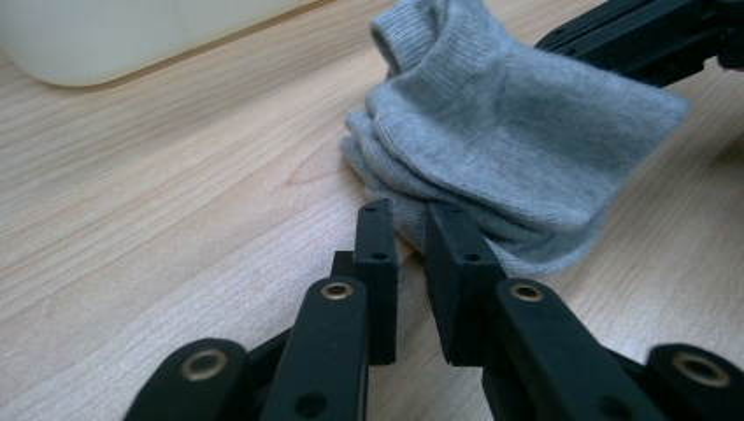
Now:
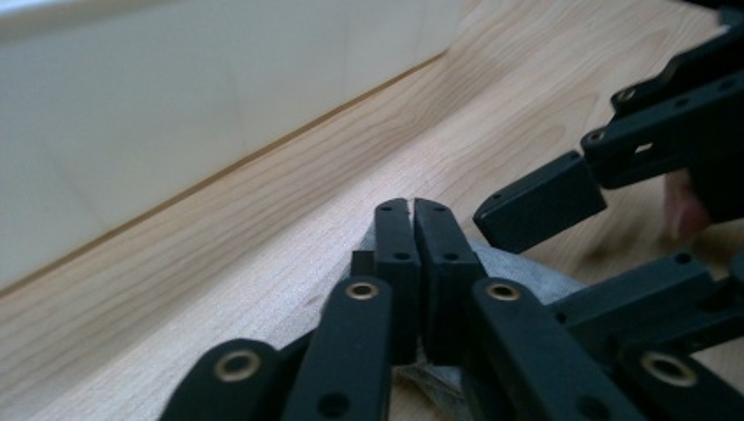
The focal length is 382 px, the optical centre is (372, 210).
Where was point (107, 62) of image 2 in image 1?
out of view
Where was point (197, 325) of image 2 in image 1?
[261, 117]
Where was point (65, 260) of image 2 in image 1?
[157, 68]
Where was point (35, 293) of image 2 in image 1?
[137, 87]
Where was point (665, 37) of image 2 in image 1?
out of view
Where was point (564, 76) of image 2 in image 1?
out of view
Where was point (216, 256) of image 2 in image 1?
[275, 76]
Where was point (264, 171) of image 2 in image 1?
[314, 20]
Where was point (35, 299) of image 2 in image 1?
[138, 90]
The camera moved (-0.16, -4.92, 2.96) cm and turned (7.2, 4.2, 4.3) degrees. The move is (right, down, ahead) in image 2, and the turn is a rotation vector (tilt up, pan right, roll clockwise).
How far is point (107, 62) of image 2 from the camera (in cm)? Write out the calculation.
In image 1: out of view, so can't triangulate
Depth ≈ 9.9 cm
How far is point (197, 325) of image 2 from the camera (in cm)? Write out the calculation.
In image 1: (261, 117)
Lens distortion: small
Without the rotation = (261, 117) rotated by (-7.2, -4.2, -4.3) degrees = (228, 174)
Parallax in y = 174 - 325 = -151 px
Pixels from centre = 174 - 210 = -36 px
Depth = (focal length · move down - pixels from centre · move ahead) / parallax = (382 · (-4.92) - (-36) · 2.96) / (-151) = (-1879.44 - (-106.56)) / (-151) = -1772.88 / (-151) = 11.7 cm
